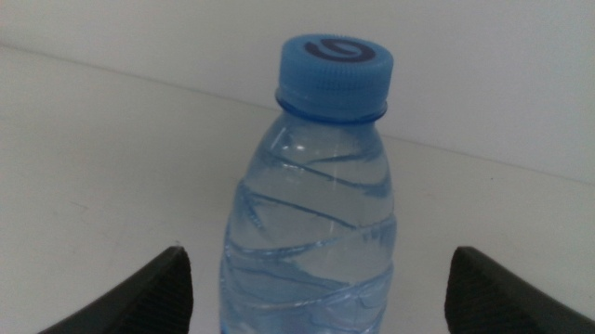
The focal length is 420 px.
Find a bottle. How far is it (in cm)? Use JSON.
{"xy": [320, 194], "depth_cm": 33.1}
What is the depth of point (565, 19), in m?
0.322
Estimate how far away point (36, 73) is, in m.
0.480
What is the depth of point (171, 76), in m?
0.464
